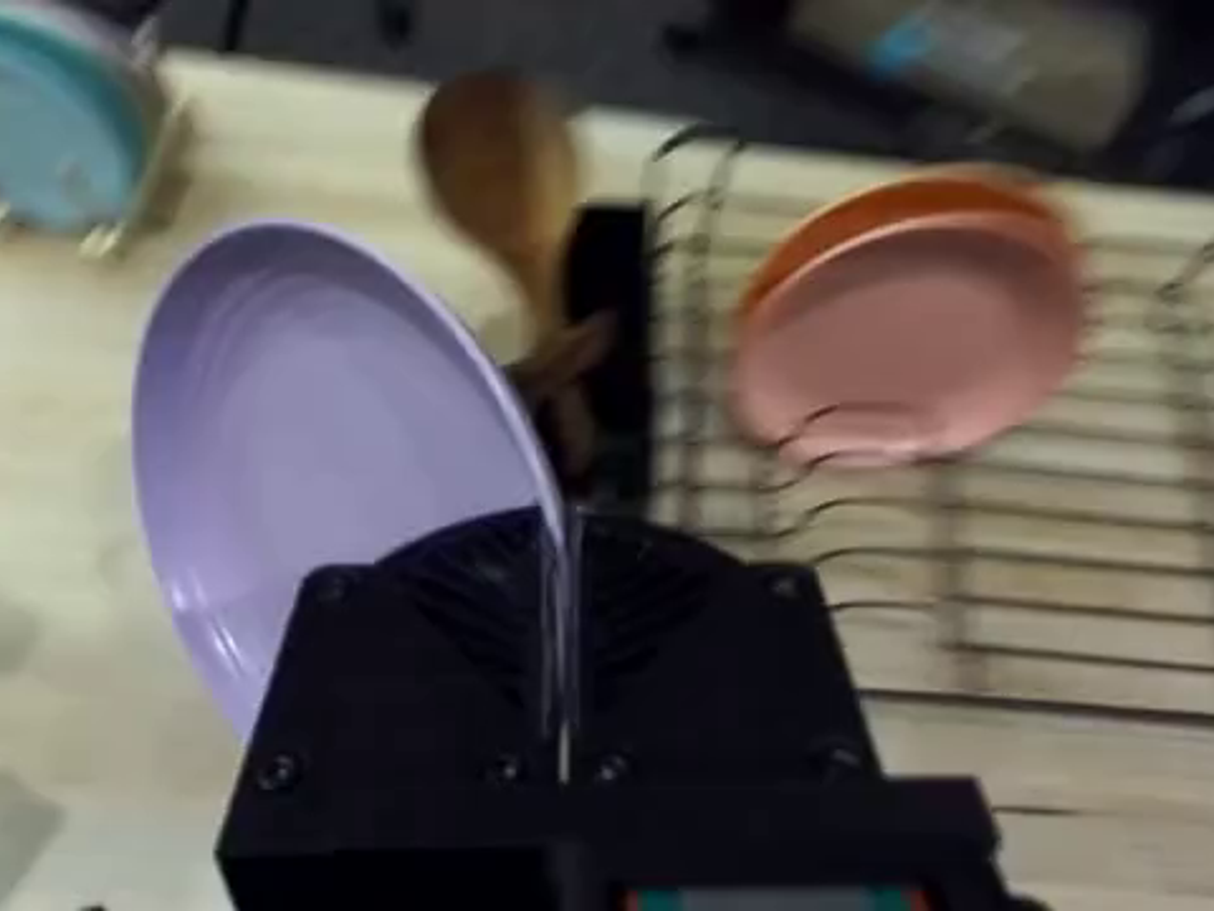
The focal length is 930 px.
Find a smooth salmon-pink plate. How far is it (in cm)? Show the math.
Pixel: (909, 342)
Endpoints: (735, 370), (1082, 312)
Apparent size = √((1082 − 735)² + (370 − 312)²) = 352 px
Physical size ≈ 17.1 cm
Depth = focal length × physical size / apparent size = 930 × 17.1 / 352 = 45.2 cm
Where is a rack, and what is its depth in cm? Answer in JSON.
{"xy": [1060, 570], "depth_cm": 53.4}
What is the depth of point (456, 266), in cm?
58.1
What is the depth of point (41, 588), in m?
0.482
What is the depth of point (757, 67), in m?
1.719
